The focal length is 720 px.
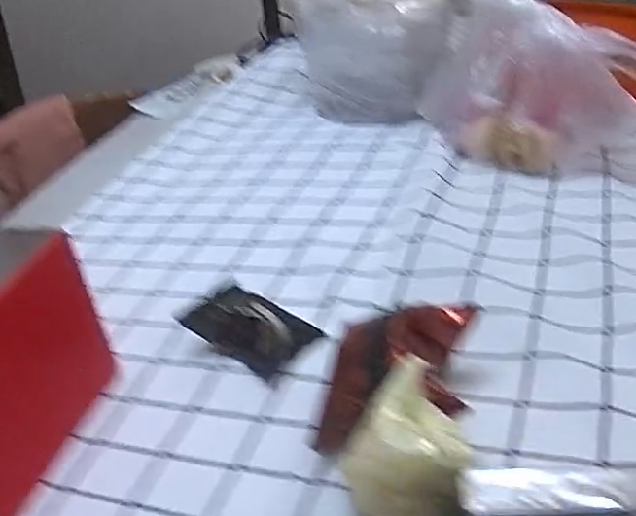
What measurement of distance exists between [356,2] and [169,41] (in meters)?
0.587

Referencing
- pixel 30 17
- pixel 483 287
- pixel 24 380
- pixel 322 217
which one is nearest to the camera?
pixel 24 380

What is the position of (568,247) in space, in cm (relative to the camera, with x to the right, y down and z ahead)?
(18.1, -1.2, 51.0)

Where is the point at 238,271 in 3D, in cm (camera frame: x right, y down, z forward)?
(-6.0, 0.9, 54.9)

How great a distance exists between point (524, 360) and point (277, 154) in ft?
1.332

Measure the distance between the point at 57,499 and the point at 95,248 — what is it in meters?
0.301

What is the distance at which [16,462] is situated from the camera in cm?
36.4

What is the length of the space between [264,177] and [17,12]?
36.37 inches

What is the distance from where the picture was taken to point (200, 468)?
37.4 centimetres

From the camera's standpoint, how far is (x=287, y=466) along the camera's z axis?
0.365m

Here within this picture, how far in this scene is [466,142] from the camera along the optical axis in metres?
0.662

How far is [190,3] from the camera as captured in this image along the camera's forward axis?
3.929 feet

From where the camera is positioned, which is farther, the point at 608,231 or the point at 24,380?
the point at 608,231

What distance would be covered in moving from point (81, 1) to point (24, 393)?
42.54 inches

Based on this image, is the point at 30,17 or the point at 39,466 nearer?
the point at 39,466

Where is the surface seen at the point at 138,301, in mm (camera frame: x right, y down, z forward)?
(-135, 30, 536)

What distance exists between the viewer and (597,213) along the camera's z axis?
0.552 meters

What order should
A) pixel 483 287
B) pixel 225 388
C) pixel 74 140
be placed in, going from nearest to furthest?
pixel 225 388, pixel 483 287, pixel 74 140

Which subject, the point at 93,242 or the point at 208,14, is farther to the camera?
the point at 208,14

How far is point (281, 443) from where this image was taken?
1.252 feet

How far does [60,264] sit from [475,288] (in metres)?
0.263

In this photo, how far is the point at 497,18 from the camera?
0.612 meters

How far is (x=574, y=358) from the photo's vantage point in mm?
402
